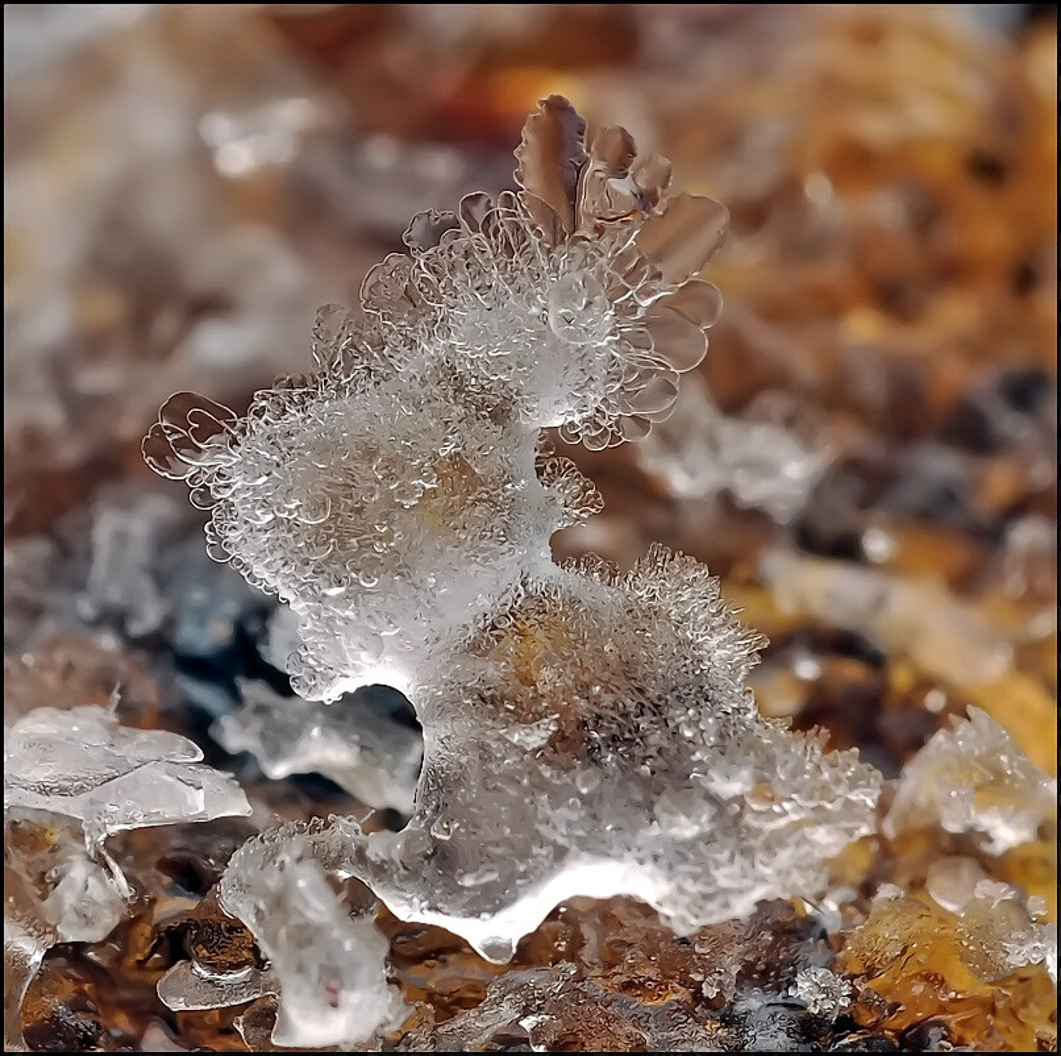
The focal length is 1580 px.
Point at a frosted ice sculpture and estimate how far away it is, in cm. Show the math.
Pixel: (473, 570)
Endpoints: (427, 215), (611, 893)
Span in pixels = √((611 - 427)² + (893 - 215)²) = 703 px
True span ≈ 2.5 cm
Distance from the camera = focal length · true span / span in pixels = 1580 · 2.5 / 703 = 5.6 cm
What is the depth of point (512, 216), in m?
0.055
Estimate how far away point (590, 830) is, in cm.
5.5
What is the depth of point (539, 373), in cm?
5.6
